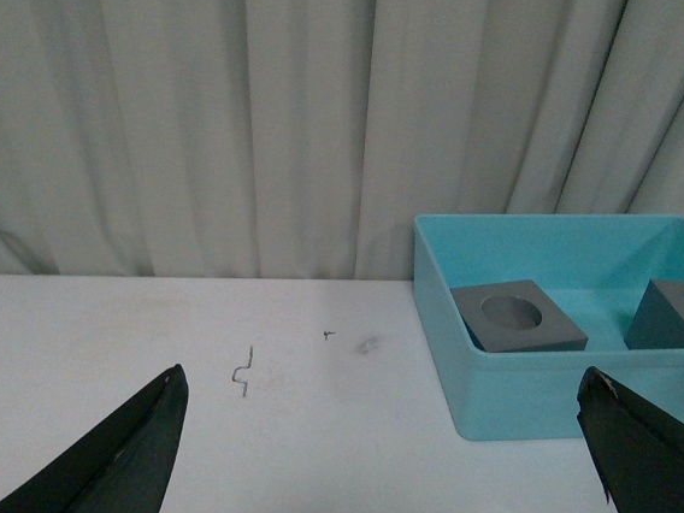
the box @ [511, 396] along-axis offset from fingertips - 19.1 centimeters
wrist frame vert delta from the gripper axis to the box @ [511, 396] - 19.7 centimeters down
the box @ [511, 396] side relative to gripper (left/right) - right
